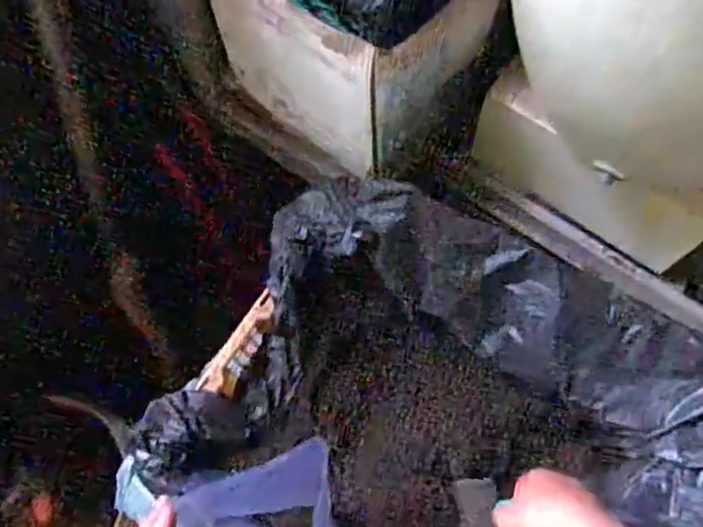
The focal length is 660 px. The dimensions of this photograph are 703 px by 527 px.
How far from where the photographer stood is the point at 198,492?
0.68 metres

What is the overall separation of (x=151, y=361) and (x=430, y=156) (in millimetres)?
484

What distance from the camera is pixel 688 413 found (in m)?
0.69

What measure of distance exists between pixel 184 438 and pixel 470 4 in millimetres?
560

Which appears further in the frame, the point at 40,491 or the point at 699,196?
the point at 40,491

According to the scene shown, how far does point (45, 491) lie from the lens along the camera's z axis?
1.01 meters

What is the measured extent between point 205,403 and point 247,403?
52 mm

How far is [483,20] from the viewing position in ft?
2.44

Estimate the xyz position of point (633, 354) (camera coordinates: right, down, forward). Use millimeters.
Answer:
(306, 100, 706)

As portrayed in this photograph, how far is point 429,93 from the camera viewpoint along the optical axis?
30.38 inches

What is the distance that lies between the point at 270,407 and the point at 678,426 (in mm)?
456

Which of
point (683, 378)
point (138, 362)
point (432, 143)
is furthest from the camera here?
point (138, 362)

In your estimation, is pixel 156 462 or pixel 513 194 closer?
pixel 156 462

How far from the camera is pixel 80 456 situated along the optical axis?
103.5cm

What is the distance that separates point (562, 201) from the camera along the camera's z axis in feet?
2.65

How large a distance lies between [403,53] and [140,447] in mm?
491

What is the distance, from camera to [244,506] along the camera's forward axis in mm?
682

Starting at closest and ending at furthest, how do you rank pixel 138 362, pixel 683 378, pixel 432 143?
pixel 683 378 → pixel 432 143 → pixel 138 362

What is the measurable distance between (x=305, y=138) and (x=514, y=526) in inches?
21.77

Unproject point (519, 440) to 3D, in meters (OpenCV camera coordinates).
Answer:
(0.191, 0.202, 0.733)

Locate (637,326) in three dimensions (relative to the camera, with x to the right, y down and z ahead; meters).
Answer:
(0.308, 0.070, 0.701)

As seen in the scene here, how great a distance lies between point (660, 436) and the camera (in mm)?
701
